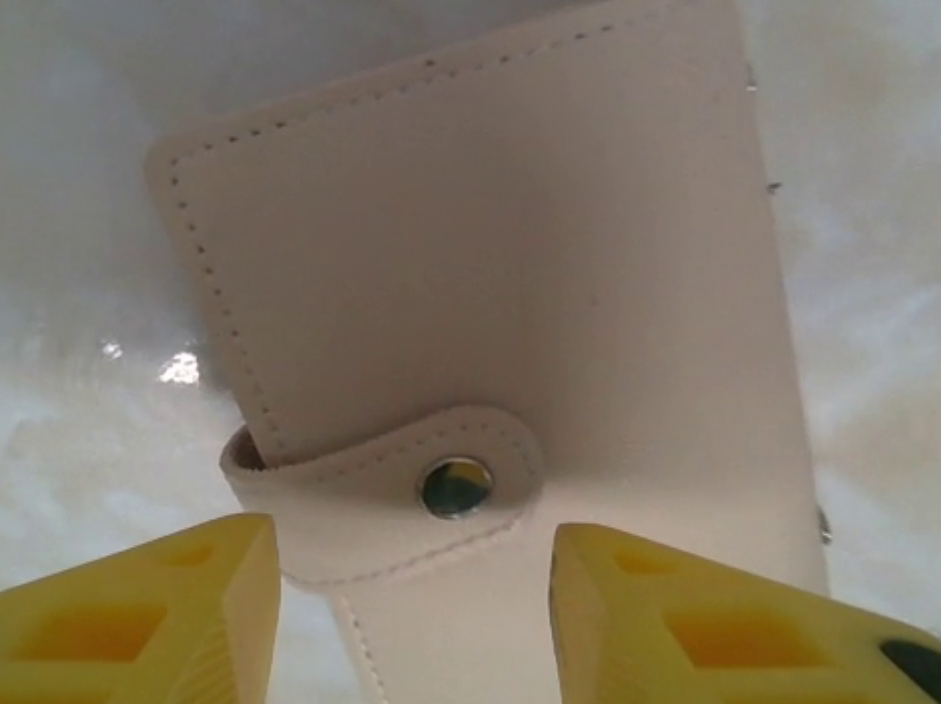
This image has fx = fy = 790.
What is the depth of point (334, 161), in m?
0.08
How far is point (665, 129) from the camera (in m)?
0.09
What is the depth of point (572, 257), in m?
0.09
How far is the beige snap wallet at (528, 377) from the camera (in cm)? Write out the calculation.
True size ≈ 6.8 cm
Edge pixels: (223, 465), (782, 305)
Apparent size = √((782 − 223)² + (465 − 305)²) = 581 px
Depth = focal length × true size ÷ apparent size = 790 × 6.8 ÷ 581 = 9.2 cm
